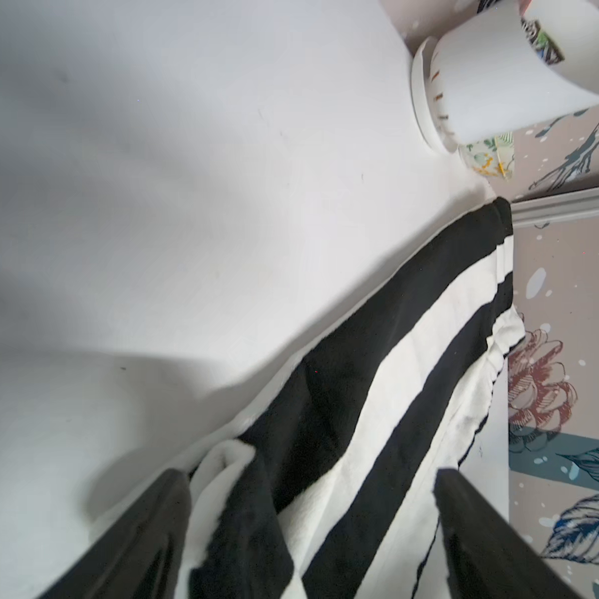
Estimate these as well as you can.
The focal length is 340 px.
Input: How far would my fingertips travel in a straight line to get to the striped fabric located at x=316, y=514? [centimetres]
Output: 11.4 cm
